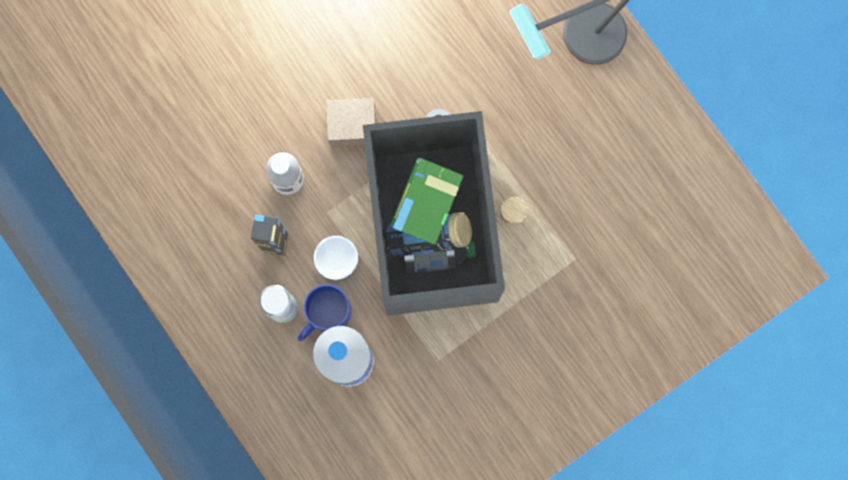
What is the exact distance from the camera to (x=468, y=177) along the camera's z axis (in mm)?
2492

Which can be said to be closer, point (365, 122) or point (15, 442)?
point (365, 122)

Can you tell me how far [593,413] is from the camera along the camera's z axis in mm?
2435

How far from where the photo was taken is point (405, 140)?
2.390m

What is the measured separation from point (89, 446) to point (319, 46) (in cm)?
133.4

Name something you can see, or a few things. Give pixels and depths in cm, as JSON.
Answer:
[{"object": "jar", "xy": [446, 239], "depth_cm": 231.4}, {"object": "mug", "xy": [325, 309], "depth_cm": 245.8}]

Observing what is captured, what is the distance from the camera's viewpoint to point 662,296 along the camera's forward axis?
2.464m

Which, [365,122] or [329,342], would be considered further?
[365,122]

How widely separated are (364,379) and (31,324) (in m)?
1.298

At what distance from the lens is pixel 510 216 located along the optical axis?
2.463m

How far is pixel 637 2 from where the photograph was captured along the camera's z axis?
11.487 feet

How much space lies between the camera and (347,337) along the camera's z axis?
219.0cm

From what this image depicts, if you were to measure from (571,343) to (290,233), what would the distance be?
1.772 feet

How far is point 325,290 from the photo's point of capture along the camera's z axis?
2454 millimetres

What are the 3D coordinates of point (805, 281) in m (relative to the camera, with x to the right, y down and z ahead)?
(0.682, 0.074, 2.467)

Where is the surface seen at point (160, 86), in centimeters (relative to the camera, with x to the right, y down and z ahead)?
(-48.2, -28.1, 252.1)

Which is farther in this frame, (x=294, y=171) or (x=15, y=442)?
(x=15, y=442)

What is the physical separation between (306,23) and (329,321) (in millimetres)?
552
